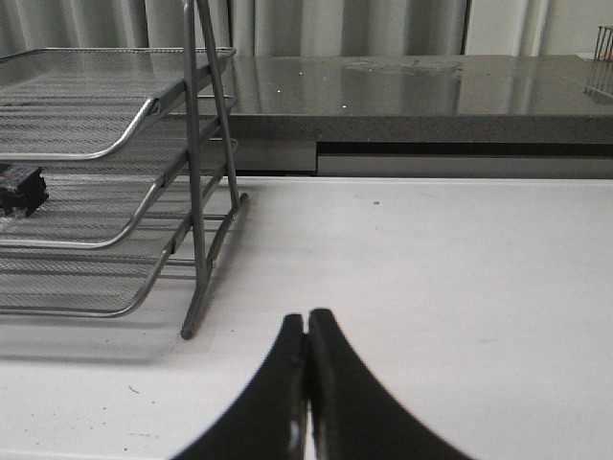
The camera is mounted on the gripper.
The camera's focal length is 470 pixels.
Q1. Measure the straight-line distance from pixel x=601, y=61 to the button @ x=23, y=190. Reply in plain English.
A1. My estimate is 1210 mm.

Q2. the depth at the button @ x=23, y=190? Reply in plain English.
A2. Close to 371 mm.

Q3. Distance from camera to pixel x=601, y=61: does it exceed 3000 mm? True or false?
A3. false

